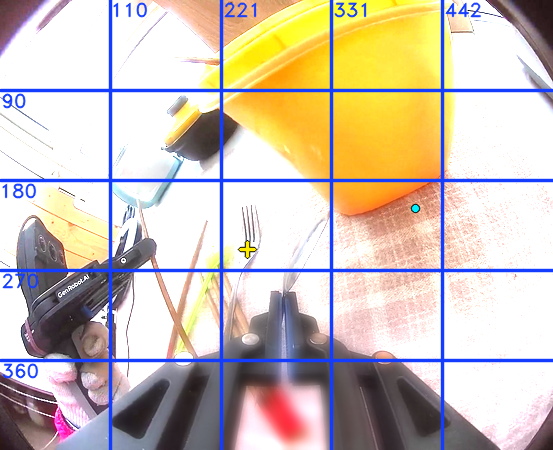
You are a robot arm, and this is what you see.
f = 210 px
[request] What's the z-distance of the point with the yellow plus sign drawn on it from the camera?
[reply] 203 mm.
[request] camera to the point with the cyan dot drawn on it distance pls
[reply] 126 mm.
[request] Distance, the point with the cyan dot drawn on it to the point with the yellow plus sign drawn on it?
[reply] 150 mm.
